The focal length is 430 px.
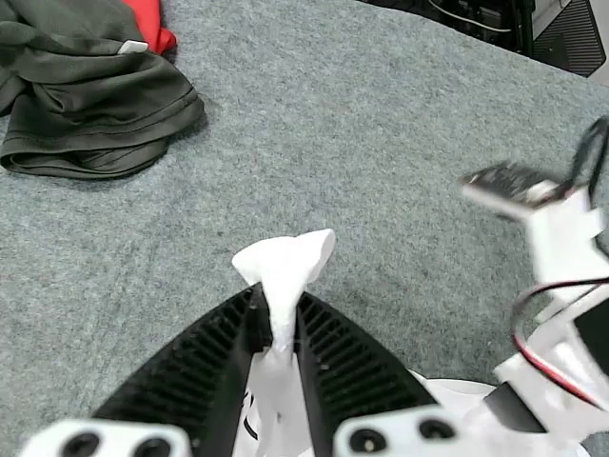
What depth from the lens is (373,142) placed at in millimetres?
362

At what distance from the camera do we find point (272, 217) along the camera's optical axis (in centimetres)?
31.5

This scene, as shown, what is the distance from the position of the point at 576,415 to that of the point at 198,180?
0.256 meters

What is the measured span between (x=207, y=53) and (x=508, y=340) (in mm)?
325

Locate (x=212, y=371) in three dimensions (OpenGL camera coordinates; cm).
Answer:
(-1.8, -3.2, -9.5)

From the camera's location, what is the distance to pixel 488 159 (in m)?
0.377

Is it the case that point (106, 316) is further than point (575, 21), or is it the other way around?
point (575, 21)

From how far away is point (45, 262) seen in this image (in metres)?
0.274

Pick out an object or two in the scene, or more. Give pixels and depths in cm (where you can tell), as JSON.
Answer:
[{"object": "olive shirt", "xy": [87, 95], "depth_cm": 27.9}, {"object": "white shirt", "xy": [285, 262]}]

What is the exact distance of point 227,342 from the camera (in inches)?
4.21

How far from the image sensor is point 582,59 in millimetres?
995

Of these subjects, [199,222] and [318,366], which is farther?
[199,222]

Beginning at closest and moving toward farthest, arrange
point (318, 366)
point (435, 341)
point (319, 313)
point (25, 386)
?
point (318, 366) < point (319, 313) < point (25, 386) < point (435, 341)

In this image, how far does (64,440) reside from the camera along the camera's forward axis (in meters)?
0.071

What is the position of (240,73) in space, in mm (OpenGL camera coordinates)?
(-44, 127, -366)

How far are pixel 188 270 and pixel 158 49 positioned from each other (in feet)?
0.582

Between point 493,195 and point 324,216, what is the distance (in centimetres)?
15.4

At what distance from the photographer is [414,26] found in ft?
1.420
